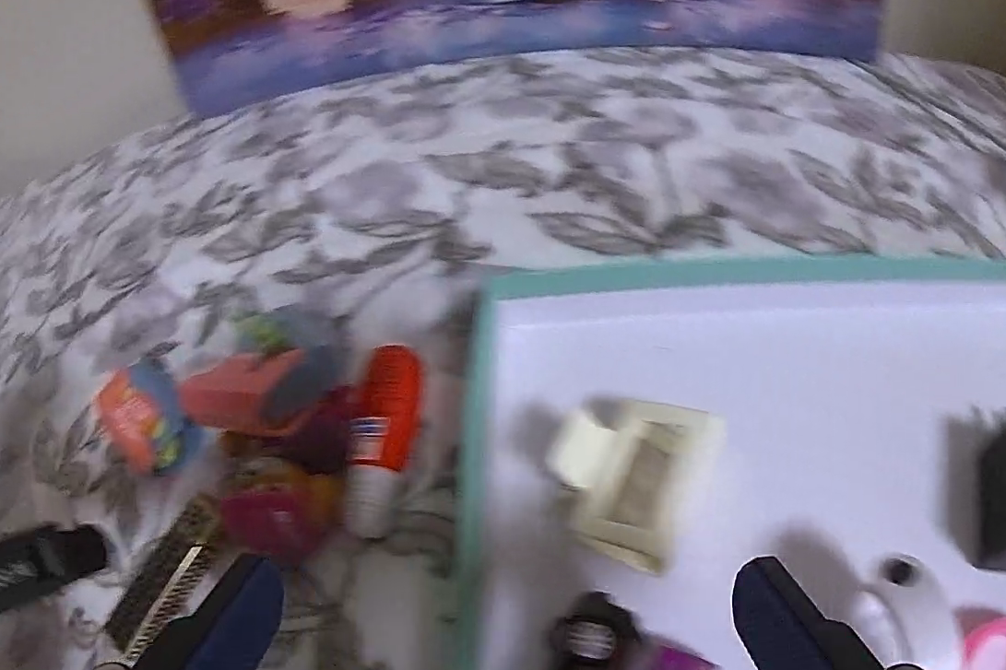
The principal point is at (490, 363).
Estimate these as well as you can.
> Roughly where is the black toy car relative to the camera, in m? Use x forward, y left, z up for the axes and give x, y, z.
0.144, -0.026, -0.067
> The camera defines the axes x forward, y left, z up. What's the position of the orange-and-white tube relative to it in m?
0.208, 0.043, -0.012
